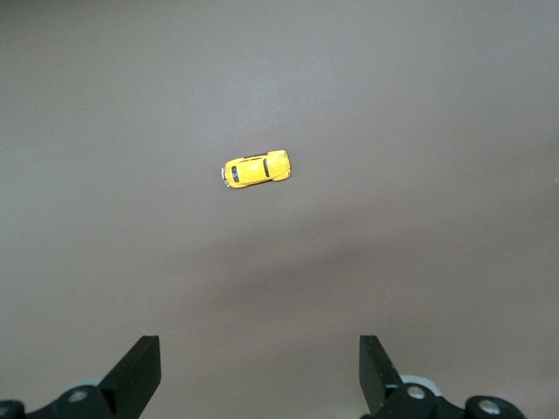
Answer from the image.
Quick check: the yellow beetle car wider than 3 cm? -> Yes
